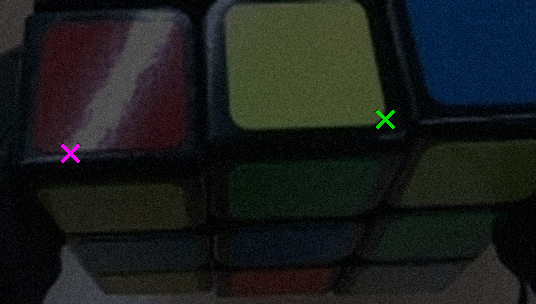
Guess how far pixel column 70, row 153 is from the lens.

64 mm.

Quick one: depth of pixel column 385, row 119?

64 mm.

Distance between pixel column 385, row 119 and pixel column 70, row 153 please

30 mm.

